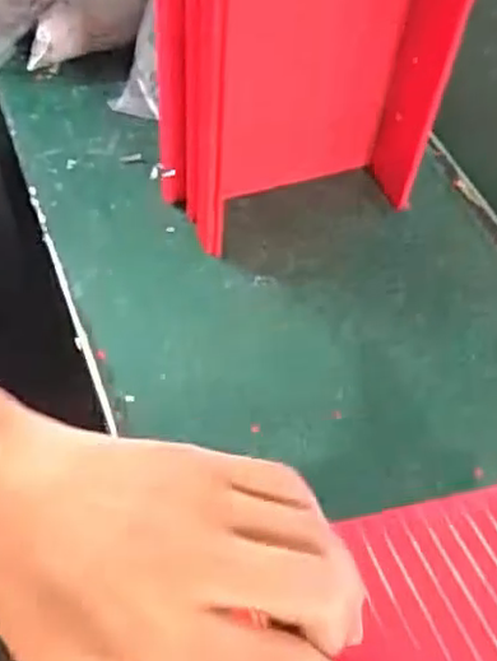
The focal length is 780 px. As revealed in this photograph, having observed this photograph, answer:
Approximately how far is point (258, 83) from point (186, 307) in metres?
0.137

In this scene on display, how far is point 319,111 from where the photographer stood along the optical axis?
45.8cm

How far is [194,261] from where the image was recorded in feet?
1.598

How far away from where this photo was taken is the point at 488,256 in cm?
50.1

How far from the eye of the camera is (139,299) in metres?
0.468

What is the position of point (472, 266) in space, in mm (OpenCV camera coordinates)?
(142, -41, 498)

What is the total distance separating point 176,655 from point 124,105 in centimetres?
42.8

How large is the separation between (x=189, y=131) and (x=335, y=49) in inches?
4.13

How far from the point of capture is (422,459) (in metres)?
0.431

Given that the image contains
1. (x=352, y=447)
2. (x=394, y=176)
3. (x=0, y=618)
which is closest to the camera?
(x=0, y=618)

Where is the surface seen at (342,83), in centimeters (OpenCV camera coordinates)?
(5.4, -14.2, 44.0)

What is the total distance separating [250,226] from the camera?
51.4 centimetres

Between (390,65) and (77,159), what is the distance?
0.749ft

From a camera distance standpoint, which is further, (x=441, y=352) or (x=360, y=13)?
(x=441, y=352)

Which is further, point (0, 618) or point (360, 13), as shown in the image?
point (360, 13)

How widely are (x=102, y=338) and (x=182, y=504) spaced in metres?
0.223

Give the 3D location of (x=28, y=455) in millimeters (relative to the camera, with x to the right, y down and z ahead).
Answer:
(-74, 42, 265)

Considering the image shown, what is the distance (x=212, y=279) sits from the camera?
1.568 feet

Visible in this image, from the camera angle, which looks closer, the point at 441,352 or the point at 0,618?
the point at 0,618

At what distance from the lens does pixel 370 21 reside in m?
0.398

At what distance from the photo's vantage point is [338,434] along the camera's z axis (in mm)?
439

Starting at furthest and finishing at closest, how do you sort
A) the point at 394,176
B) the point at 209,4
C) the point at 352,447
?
the point at 394,176
the point at 352,447
the point at 209,4

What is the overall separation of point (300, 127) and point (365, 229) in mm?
86
